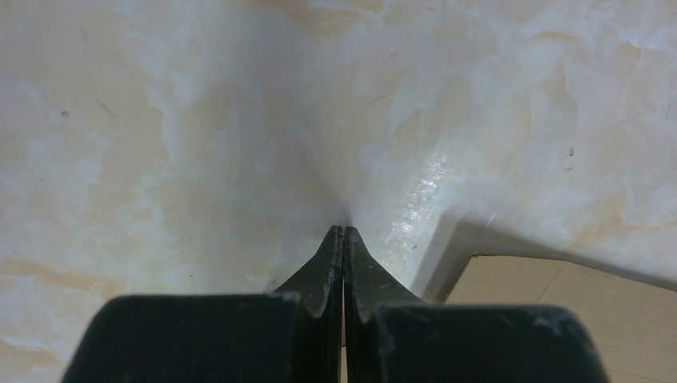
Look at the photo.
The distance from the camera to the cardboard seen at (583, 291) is 0.176m.
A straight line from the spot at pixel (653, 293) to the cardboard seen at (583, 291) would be 0.039m long.
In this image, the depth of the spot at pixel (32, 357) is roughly 0.165m.
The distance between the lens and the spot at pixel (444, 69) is 0.129m.
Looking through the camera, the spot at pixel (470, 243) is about 0.160m away.
